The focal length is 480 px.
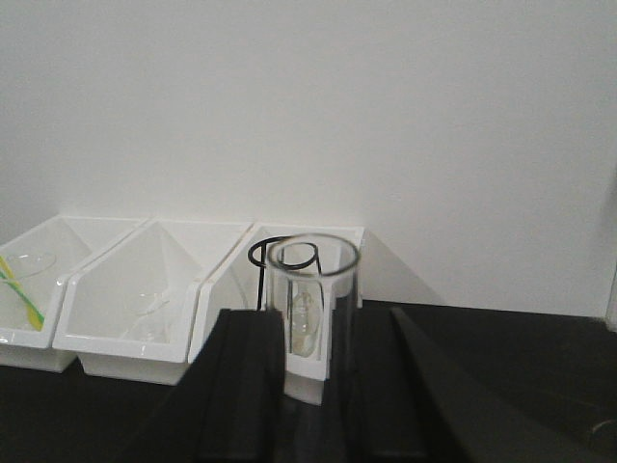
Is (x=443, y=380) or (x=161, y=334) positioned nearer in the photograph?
(x=443, y=380)

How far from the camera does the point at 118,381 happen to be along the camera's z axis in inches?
21.39

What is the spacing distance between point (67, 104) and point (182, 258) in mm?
268

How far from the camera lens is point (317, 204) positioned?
649 mm

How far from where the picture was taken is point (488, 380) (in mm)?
525

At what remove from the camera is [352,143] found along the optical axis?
0.609 meters

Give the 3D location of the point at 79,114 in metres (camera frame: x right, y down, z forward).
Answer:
(-0.318, -0.143, 0.674)

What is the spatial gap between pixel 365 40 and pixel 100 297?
436mm

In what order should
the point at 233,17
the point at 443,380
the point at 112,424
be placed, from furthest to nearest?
the point at 233,17 > the point at 112,424 > the point at 443,380

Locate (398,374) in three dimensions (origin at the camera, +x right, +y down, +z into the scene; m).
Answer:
(0.017, 0.030, 0.090)

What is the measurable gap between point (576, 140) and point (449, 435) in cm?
57.7

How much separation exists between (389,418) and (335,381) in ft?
0.071

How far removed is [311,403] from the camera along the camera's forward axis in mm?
106

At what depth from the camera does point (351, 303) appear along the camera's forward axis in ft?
0.355

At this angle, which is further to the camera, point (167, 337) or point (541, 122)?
point (167, 337)

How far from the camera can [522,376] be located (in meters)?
0.527

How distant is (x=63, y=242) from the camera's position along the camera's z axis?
0.714 m

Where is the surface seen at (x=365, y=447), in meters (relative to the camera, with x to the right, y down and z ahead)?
(0.009, 0.035, 0.074)

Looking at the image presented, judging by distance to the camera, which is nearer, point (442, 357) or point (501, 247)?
point (442, 357)

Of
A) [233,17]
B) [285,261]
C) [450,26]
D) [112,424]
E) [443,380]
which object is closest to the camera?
[443,380]

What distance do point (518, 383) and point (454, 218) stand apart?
0.205 meters

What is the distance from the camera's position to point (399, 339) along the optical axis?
0.099 meters

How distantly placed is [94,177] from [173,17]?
0.858ft
